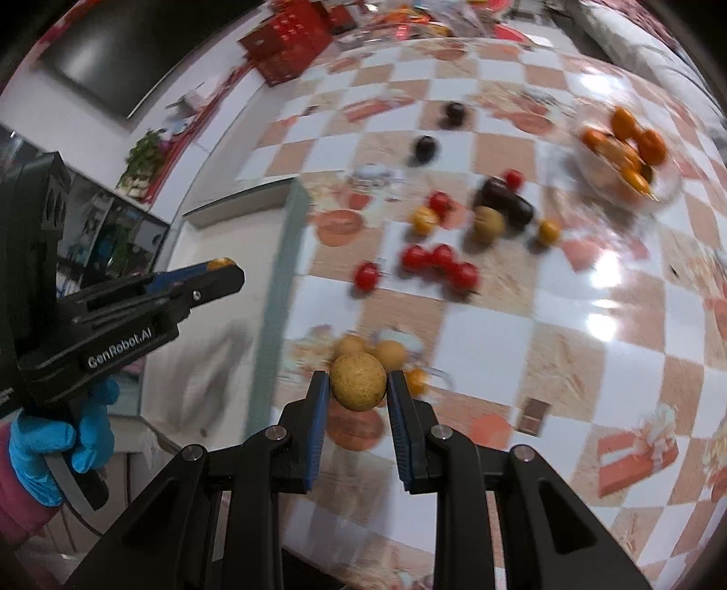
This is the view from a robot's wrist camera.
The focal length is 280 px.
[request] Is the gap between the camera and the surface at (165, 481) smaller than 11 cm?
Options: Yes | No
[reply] Yes
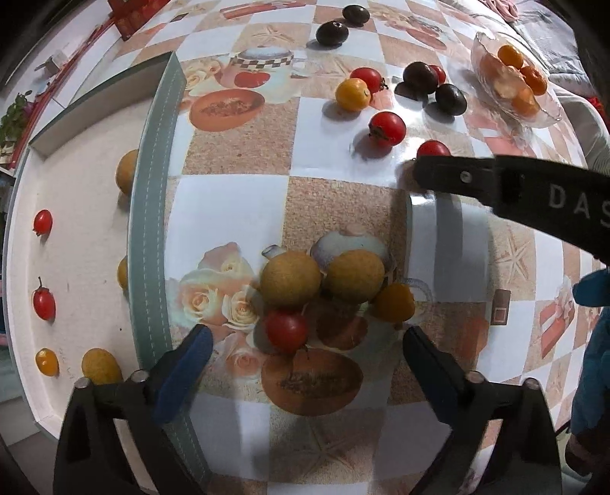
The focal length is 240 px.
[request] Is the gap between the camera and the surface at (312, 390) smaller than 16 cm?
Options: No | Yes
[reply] Yes
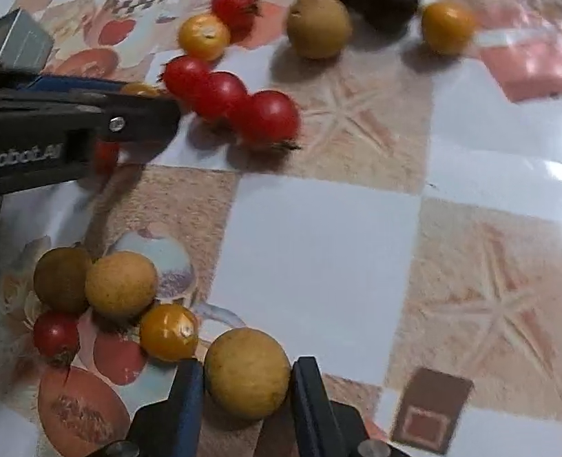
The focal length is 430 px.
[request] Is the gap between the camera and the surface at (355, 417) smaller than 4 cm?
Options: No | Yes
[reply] No
